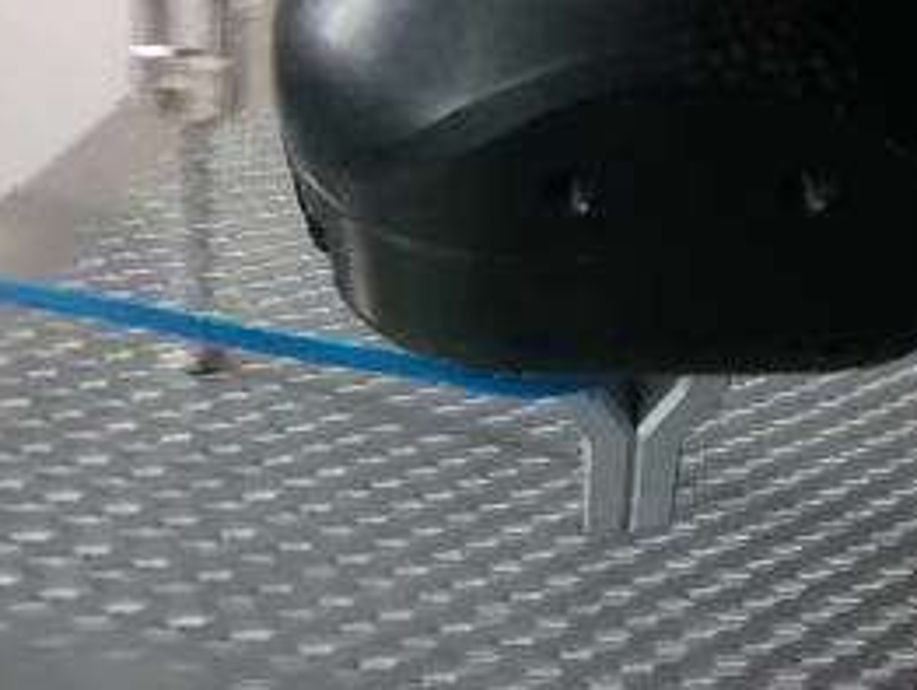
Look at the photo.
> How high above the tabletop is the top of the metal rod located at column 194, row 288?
approximately 10 cm
